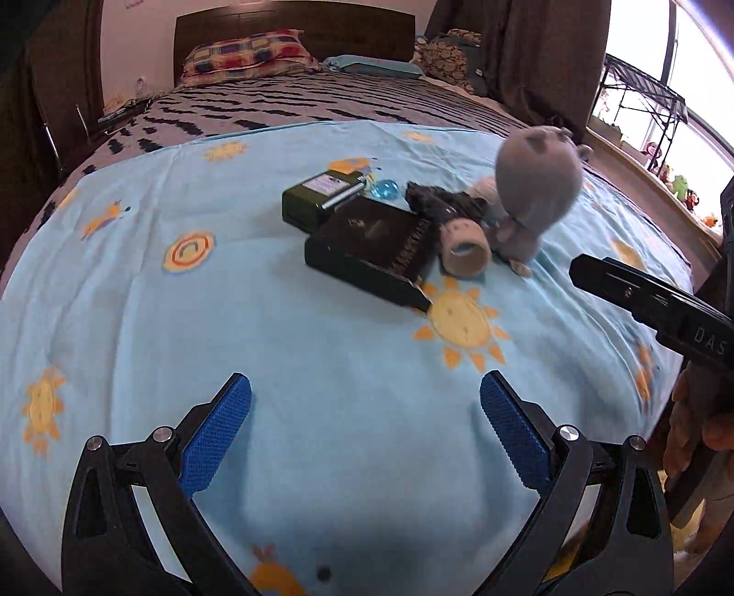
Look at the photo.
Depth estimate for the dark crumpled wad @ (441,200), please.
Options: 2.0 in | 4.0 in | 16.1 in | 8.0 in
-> 8.0 in
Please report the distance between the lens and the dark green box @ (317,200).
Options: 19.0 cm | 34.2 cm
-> 19.0 cm
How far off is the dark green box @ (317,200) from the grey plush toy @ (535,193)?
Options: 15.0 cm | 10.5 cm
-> 15.0 cm
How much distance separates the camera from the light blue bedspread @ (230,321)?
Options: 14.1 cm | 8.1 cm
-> 14.1 cm
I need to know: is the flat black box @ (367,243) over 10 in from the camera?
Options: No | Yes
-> No
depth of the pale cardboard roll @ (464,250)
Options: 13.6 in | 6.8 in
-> 6.8 in
